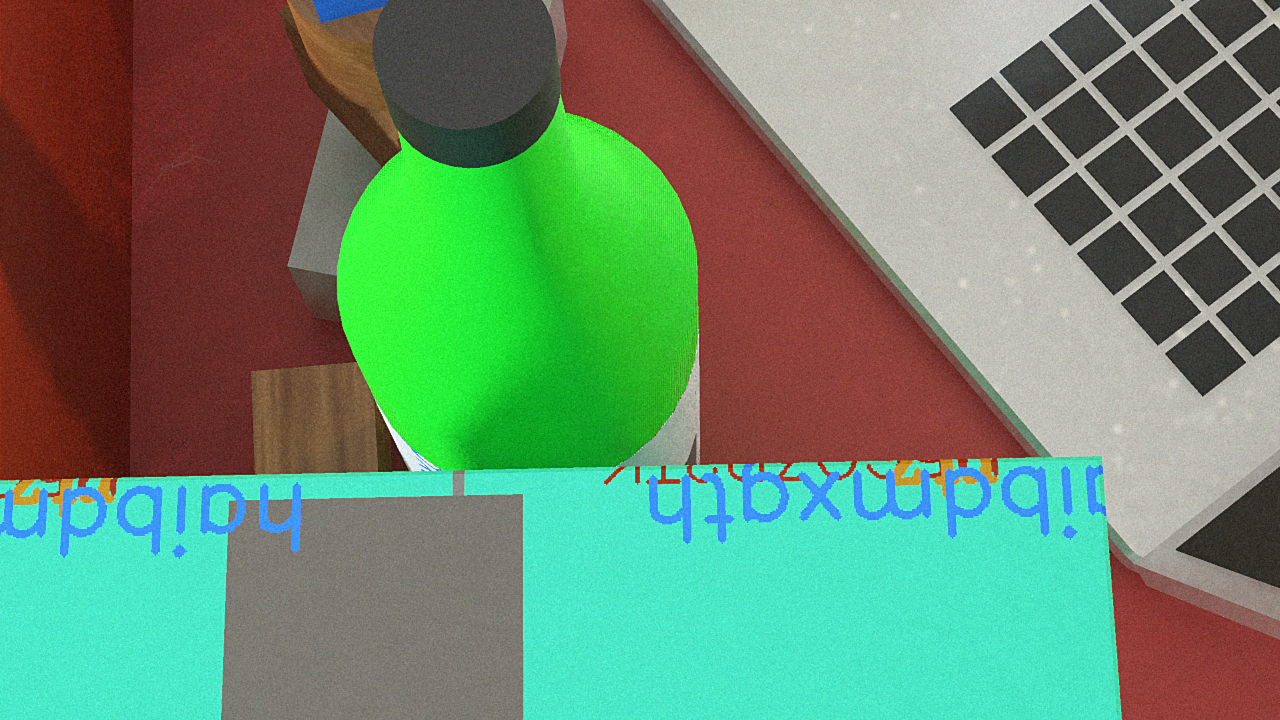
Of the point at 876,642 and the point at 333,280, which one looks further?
the point at 333,280

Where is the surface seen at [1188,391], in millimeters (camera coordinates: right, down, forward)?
(154, 9, 667)

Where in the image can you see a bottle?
[515,260]

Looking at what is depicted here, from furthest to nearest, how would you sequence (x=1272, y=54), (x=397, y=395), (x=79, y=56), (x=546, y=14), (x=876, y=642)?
(x=1272, y=54)
(x=79, y=56)
(x=397, y=395)
(x=546, y=14)
(x=876, y=642)

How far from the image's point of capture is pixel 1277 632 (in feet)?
1.926

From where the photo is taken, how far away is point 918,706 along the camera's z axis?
0.348 metres

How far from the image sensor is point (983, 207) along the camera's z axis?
68.5 centimetres

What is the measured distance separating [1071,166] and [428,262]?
0.953 ft

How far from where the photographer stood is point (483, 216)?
422 mm

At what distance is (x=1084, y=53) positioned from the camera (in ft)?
2.286

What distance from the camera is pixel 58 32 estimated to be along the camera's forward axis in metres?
0.629

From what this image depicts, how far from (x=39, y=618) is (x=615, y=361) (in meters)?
0.153

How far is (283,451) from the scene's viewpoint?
2.121 ft

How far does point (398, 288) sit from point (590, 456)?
0.210ft

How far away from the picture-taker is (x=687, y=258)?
49.3 centimetres

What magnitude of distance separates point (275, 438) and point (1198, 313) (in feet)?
0.857

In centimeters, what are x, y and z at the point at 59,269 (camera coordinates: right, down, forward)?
(-15.0, -2.3, 61.5)

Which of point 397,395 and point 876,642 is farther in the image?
point 397,395
